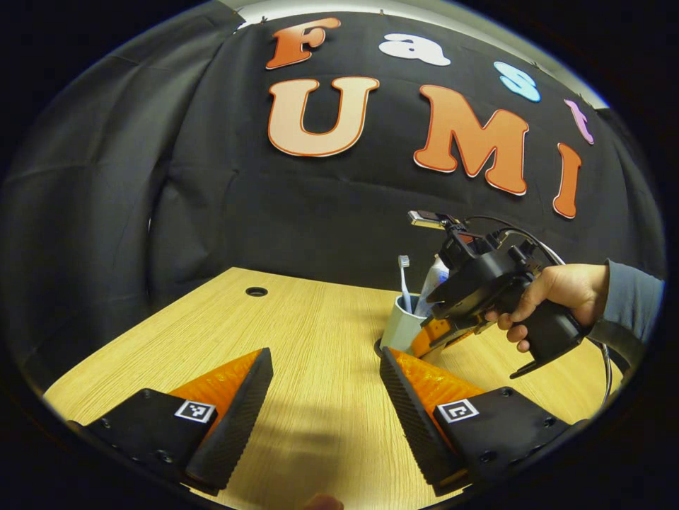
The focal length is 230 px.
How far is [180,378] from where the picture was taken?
0.21 metres

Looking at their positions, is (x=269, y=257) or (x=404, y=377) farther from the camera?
(x=269, y=257)

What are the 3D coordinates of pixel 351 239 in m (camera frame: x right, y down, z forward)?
(0.035, -0.049, 0.636)

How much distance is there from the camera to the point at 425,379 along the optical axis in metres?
0.10

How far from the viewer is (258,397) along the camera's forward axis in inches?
3.95

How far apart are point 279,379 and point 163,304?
0.48 m

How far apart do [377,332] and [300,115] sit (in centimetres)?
66.3

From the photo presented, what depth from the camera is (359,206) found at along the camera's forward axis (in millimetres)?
601

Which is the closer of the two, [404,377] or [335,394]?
[404,377]

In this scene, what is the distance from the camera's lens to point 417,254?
2.108 feet

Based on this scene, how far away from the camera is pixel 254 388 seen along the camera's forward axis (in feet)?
0.32

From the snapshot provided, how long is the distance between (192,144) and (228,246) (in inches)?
14.96

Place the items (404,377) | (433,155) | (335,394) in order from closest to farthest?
(404,377), (335,394), (433,155)

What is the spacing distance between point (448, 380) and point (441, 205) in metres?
0.59

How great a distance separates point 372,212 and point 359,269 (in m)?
0.19

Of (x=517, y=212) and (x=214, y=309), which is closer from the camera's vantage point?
(x=214, y=309)

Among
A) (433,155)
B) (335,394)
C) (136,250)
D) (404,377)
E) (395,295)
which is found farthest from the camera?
(395,295)

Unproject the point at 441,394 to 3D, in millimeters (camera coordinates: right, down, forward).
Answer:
(52, 77, 83)

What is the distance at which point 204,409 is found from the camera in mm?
58

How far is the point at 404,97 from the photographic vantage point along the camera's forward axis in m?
0.47

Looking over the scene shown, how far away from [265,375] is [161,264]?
578 mm

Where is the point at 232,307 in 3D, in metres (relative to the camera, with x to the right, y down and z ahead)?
(-0.232, 0.130, 0.440)

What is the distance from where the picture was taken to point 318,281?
0.69m
